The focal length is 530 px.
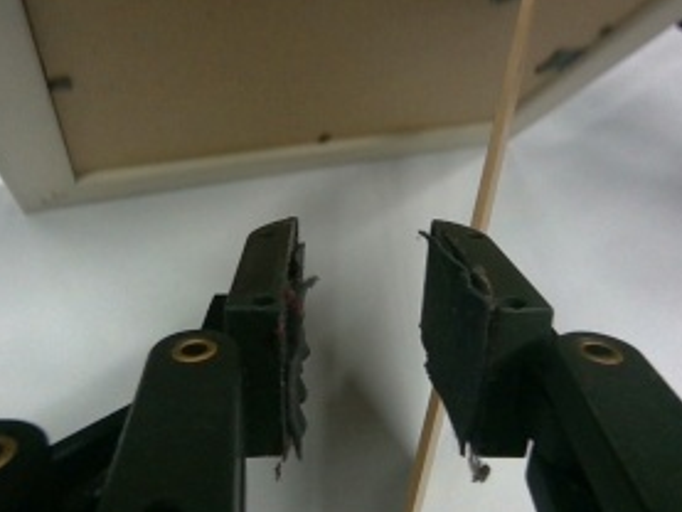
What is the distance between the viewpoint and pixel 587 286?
0.261m

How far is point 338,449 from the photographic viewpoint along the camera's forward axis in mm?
186

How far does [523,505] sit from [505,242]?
12.1cm

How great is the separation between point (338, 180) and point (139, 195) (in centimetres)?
9.4

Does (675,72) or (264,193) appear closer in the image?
(264,193)

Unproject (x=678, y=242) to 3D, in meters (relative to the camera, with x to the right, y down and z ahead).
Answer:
(0.181, -0.007, 0.295)

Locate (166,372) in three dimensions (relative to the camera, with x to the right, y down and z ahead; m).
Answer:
(-0.022, 0.015, 0.066)

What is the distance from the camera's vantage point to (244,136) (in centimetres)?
21.8

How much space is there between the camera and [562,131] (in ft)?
1.086

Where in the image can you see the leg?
(501, 114)

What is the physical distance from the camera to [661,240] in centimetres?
29.4

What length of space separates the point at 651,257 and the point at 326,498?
0.696 ft

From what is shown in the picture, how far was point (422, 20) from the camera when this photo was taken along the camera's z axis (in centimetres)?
17.6

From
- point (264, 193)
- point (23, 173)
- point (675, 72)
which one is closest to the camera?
point (23, 173)

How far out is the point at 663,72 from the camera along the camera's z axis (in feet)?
1.335

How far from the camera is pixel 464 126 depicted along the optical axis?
0.275 m

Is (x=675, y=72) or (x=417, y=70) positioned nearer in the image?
(x=417, y=70)

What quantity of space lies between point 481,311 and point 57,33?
12.6 centimetres
